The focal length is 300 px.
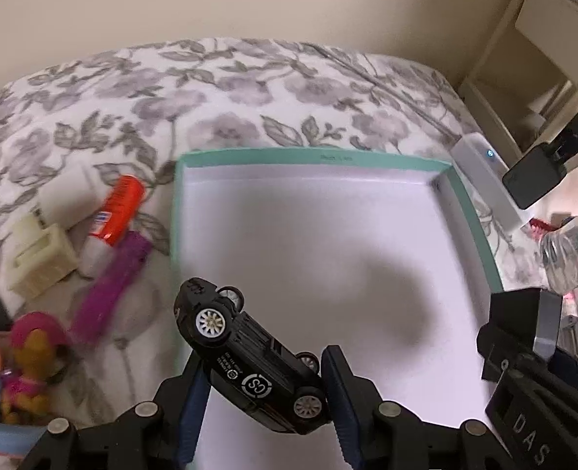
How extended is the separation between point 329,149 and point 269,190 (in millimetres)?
54

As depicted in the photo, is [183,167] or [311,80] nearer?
[183,167]

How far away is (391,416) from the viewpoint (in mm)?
67

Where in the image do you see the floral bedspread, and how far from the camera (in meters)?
(70,101), 0.252 meters

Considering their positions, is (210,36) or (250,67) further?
(210,36)

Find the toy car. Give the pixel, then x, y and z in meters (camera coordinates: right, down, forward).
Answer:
(249, 356), at (-0.013, 0.039, 0.092)

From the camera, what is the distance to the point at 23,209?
0.603 feet

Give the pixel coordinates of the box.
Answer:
(315, 155)

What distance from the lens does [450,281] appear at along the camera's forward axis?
0.216 m

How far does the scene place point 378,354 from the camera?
0.178m

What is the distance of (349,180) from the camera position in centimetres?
24.2

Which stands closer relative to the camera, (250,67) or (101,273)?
(101,273)

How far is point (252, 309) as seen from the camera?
17.9cm

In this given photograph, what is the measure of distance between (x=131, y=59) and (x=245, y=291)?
33.5cm

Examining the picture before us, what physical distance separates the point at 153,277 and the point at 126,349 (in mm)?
50

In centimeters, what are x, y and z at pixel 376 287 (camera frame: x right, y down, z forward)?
(6.1, 3.5, 20.0)

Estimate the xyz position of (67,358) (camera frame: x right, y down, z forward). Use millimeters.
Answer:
(-141, 75, 141)

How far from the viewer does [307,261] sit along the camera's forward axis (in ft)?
0.658

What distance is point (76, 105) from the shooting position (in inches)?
9.79

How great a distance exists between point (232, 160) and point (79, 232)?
0.125m
